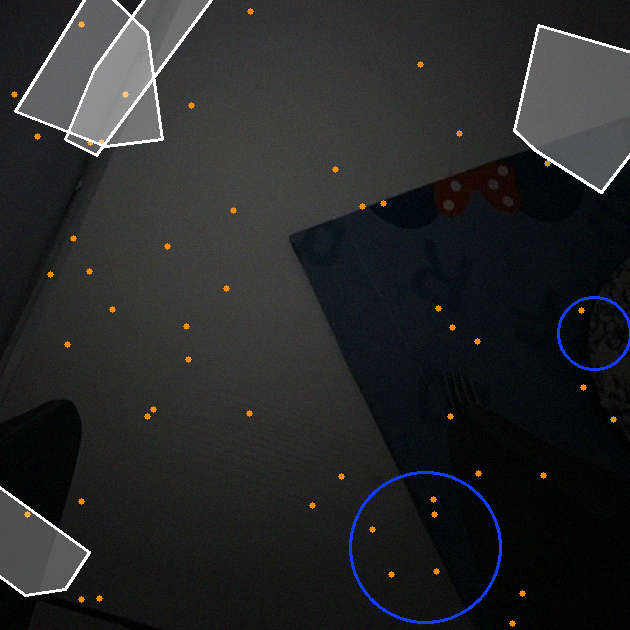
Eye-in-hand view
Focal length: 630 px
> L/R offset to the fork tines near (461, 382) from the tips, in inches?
right: 5.5in
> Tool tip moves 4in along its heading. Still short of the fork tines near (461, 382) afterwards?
yes
